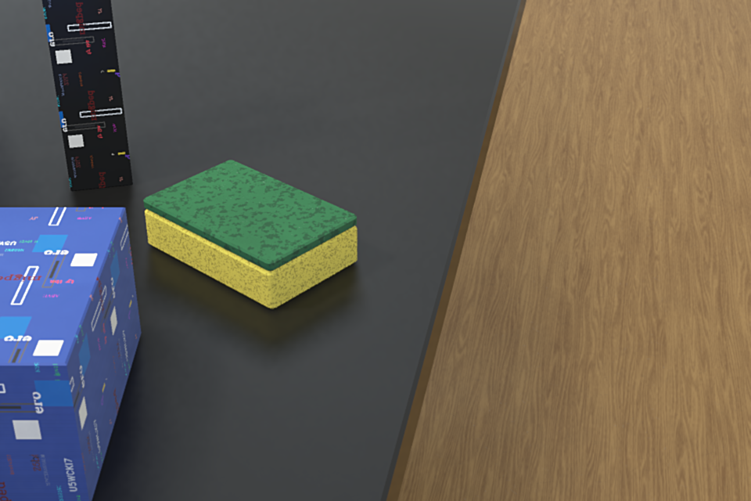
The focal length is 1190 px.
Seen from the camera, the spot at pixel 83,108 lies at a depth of 0.70 m.
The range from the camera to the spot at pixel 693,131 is 2.29 m.
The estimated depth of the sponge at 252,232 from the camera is 0.62 m.
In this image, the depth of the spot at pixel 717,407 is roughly 1.56 m.
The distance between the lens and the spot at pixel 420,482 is 1.44 m.
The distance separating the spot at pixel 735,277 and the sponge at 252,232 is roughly 1.37 m.
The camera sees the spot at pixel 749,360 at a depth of 1.65 m.
